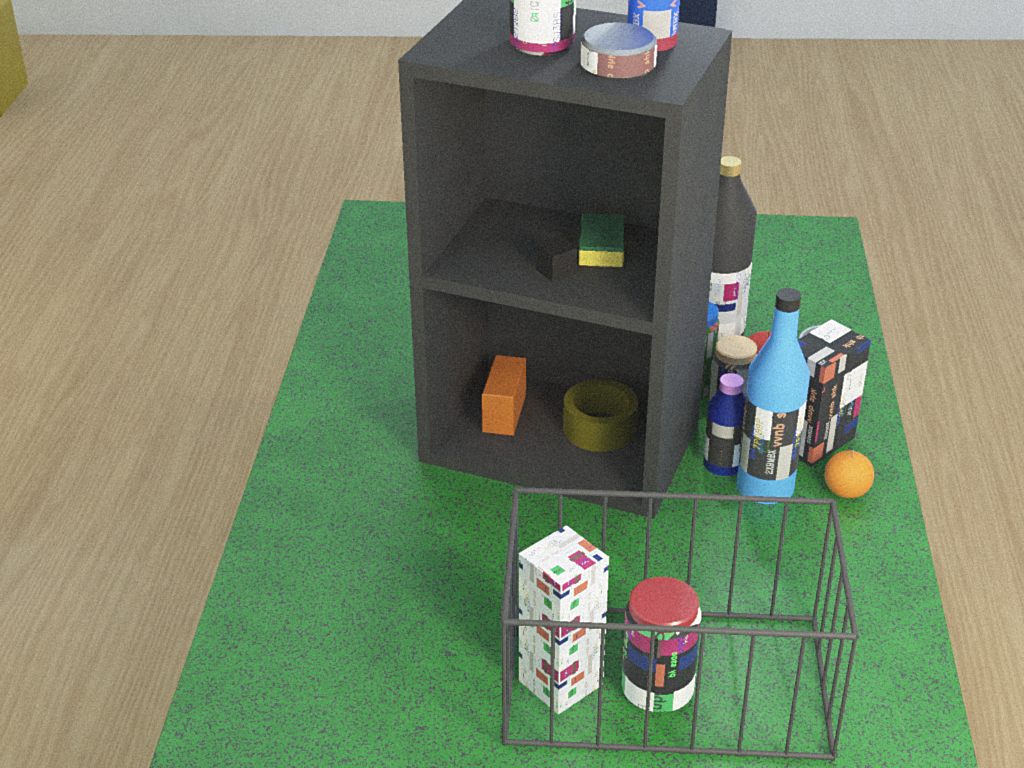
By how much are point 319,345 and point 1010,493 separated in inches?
57.42

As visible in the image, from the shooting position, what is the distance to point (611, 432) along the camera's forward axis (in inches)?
79.54

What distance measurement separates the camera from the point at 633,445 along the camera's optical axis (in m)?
2.049

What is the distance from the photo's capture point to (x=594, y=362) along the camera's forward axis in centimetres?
212.1

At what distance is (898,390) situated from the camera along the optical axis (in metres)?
3.227

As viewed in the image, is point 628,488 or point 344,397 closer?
point 628,488

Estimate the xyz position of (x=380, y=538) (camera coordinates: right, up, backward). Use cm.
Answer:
(-16.8, -19.7, -192.4)

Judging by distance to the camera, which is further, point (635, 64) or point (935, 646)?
point (935, 646)

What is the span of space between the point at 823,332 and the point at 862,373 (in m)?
0.078

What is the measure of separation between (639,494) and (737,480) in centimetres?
33.9

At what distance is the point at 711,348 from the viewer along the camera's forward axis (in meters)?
2.114

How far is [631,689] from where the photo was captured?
5.512 feet

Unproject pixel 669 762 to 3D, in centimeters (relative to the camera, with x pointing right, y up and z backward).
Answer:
(17.0, -40.9, -162.9)

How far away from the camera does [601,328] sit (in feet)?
6.836

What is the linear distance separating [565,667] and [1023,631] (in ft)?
4.294

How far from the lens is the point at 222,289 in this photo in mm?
3564

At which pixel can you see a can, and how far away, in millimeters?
[618,51], 1644 millimeters

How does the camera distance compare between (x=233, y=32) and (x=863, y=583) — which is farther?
(x=233, y=32)
